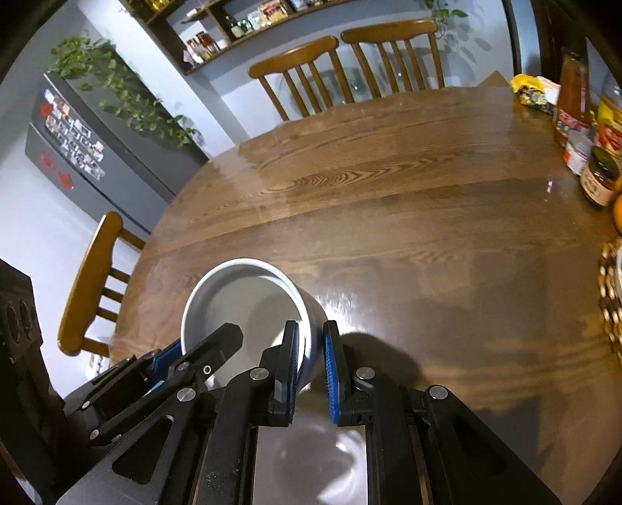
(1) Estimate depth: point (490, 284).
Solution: Maybe 0.183 metres.
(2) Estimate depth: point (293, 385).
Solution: Maybe 0.079 metres.
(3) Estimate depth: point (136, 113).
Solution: Maybe 0.825 metres.
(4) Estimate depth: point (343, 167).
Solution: Maybe 0.347 metres.
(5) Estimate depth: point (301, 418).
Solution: Maybe 0.198 metres.
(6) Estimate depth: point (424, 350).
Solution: Maybe 0.185 metres.
